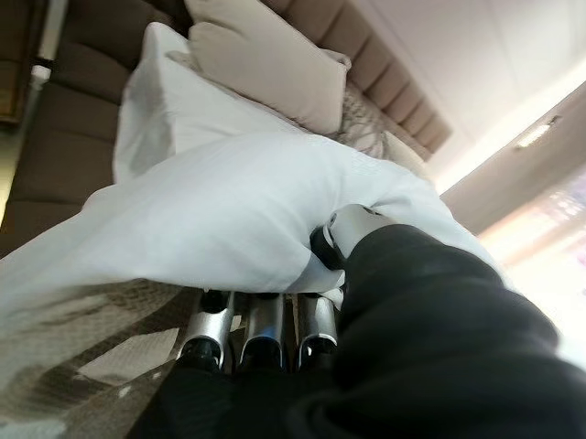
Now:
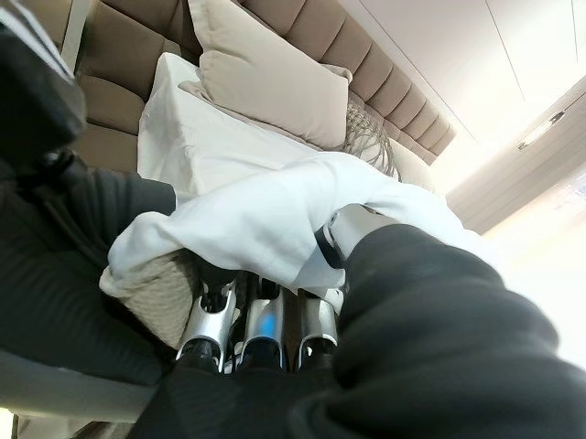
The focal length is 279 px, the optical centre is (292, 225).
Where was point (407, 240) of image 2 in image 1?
on the gripper
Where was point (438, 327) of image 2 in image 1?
on the gripper
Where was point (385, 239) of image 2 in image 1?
on the gripper
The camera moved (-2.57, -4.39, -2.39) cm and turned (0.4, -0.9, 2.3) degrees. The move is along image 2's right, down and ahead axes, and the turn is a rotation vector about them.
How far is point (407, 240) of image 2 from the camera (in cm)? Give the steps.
Same point in image 1: it moves with the camera, so can't triangulate
Estimated depth ≈ 6.7 cm
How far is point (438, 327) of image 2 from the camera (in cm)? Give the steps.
Same point in image 1: it moves with the camera, so can't triangulate
Estimated depth ≈ 4.8 cm
